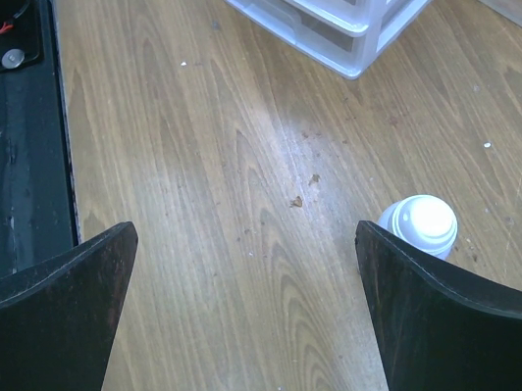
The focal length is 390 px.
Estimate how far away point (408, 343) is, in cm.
9.7
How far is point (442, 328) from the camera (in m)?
0.080
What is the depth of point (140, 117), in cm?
42.8
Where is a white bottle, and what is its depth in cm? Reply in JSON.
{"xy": [421, 219], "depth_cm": 19.7}
